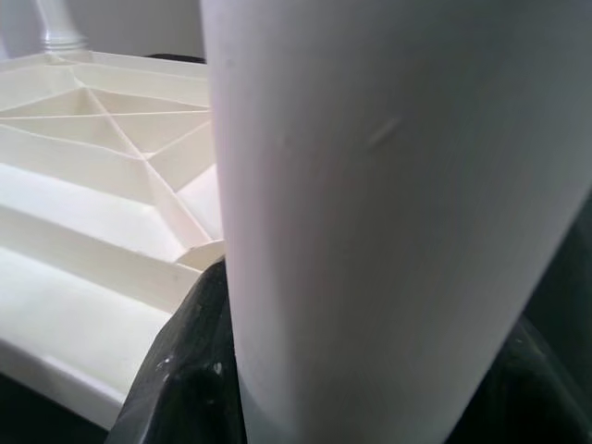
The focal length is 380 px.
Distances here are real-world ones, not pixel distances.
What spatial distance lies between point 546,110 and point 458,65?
0.013m

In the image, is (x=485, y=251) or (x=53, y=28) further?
(x=53, y=28)

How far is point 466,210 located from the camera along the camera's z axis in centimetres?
4.8

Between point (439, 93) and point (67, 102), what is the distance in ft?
1.228

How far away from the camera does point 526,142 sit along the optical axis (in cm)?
4.5

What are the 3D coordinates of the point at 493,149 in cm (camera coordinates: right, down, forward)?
(2.3, -0.8, 4.5)

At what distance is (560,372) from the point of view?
2.25 inches

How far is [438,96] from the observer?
0.042 m

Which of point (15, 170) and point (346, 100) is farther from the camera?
point (15, 170)

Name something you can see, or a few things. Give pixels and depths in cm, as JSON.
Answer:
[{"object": "leg", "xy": [388, 184], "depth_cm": 4.7}]

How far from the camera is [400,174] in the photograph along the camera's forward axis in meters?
0.046

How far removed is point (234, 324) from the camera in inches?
2.41

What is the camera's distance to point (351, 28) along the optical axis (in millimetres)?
40

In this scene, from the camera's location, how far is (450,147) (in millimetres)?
44

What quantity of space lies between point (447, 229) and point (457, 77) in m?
0.019

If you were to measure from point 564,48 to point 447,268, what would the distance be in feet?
0.095

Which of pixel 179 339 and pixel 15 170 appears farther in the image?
pixel 15 170

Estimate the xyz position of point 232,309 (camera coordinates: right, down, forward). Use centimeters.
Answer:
(-1.1, 1.5, 6.2)
